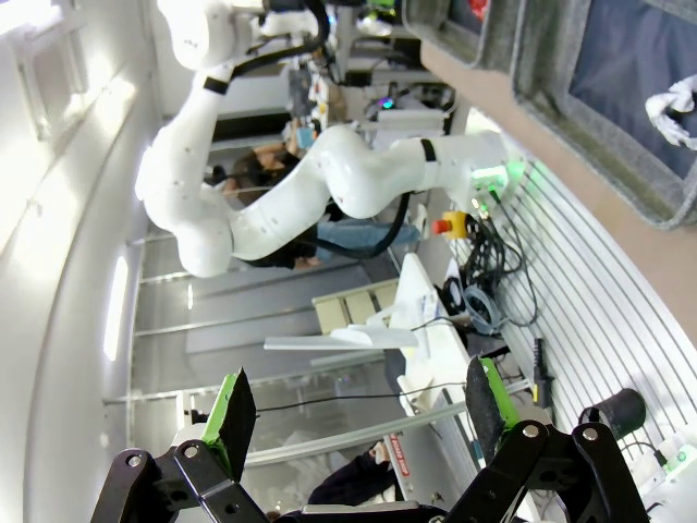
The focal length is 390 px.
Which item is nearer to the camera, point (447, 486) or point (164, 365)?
point (447, 486)

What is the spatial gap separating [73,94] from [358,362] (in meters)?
3.084

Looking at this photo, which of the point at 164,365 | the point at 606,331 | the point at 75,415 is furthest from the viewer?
the point at 164,365

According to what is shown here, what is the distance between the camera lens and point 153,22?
158.95 inches

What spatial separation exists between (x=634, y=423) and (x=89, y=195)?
3221mm

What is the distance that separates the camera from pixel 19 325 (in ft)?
4.871

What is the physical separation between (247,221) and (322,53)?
71.81 inches

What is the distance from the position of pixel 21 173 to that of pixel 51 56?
3.180 feet

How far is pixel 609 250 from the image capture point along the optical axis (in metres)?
0.560

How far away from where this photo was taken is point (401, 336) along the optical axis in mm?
975

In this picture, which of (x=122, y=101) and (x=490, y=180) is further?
(x=122, y=101)

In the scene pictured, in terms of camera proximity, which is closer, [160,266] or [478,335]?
[478,335]

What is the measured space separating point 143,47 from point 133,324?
11.187 feet

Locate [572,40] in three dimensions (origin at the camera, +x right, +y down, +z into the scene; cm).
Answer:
(28.2, -29.1, 37.8)

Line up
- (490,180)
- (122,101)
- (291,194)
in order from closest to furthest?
1. (291,194)
2. (490,180)
3. (122,101)

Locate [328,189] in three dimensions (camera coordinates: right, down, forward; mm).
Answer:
(-33, -168, 763)

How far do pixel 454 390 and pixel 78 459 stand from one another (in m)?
2.094

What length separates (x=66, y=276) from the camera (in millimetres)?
2099

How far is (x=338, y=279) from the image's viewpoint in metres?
3.886

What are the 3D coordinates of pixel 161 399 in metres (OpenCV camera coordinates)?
(-1.384, 0.933, 2.702)

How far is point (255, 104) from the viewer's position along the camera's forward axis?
4837mm

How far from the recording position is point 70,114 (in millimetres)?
2191

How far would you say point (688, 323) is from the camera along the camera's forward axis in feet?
1.014
